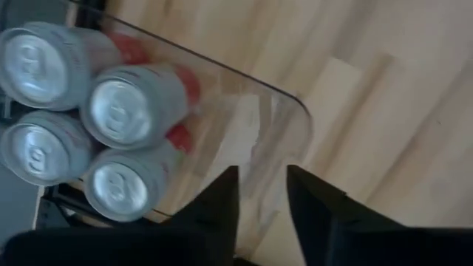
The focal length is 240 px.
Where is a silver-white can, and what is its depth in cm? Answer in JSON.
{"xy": [143, 97], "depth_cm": 16.9}
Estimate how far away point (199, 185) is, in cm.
32.7
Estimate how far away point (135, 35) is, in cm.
27.5
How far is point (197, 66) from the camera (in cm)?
27.9
